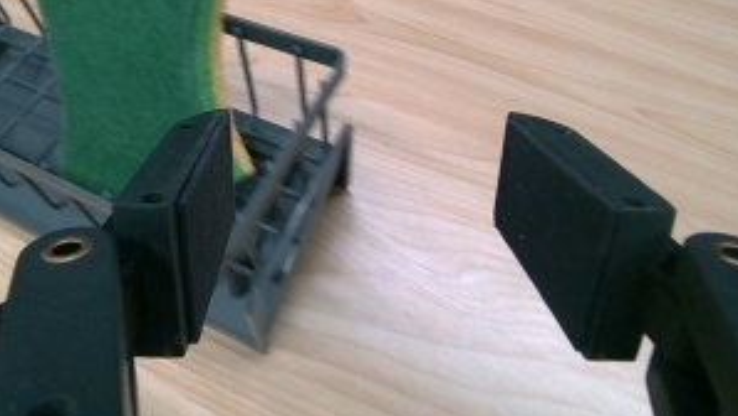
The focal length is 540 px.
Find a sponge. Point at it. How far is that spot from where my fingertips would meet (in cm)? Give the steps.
Where the fingertips would meet: pixel (366, 164), depth ≈ 11.2 cm
Sponge: pixel (127, 60), depth ≈ 19.9 cm
Ahead = object depth - fingertip depth = 19.9 - 11.2 = 8.7 cm
Right of the fingertips ≈ -8.1 cm
Down from the fingertips ≈ -3.3 cm
Straight-line distance = √(ahead² + right² + down²) = √(8.7² + (-8.1)² + (-3.3)²) = 12.3 cm
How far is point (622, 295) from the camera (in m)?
0.07
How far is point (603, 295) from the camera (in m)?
0.07
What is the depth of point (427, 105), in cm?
31.6
